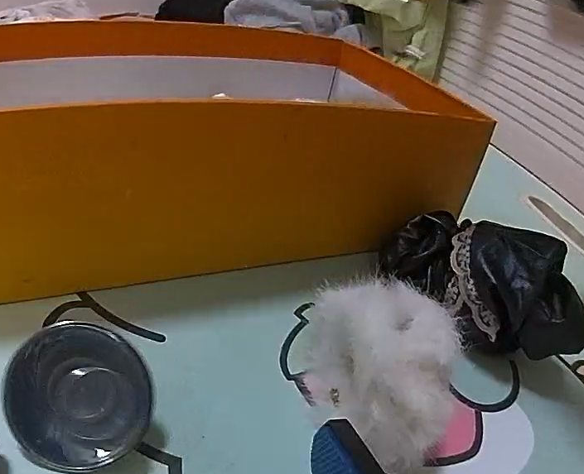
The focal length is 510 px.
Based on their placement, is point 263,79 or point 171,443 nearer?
point 171,443

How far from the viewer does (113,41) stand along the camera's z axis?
24.0cm

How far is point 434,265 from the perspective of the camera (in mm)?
195

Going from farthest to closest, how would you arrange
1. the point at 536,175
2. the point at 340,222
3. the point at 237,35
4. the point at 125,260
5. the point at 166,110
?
1. the point at 536,175
2. the point at 237,35
3. the point at 340,222
4. the point at 125,260
5. the point at 166,110

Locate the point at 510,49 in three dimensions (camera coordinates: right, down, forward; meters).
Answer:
(0.471, -0.385, 0.934)

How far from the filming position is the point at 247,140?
0.16 metres

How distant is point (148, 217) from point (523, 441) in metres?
0.15

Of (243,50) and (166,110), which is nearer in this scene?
(166,110)

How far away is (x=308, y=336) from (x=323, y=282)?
33 mm

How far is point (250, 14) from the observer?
1241 millimetres

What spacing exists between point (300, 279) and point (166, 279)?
0.168 ft

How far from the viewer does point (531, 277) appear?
168 millimetres

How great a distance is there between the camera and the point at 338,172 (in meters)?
0.19

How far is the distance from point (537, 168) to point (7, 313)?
986 millimetres

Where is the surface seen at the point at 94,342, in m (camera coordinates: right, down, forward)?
(-0.047, 0.025, 0.113)

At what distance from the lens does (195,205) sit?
0.16m

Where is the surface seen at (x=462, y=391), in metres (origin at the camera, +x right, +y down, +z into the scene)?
(0.062, 0.051, 0.166)

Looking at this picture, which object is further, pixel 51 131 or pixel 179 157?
pixel 179 157

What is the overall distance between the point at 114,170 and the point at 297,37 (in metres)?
0.20

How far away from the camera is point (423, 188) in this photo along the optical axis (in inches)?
8.69

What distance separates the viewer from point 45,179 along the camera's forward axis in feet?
0.42

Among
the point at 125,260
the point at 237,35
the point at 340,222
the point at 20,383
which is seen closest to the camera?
the point at 20,383

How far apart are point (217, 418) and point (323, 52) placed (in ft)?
0.83
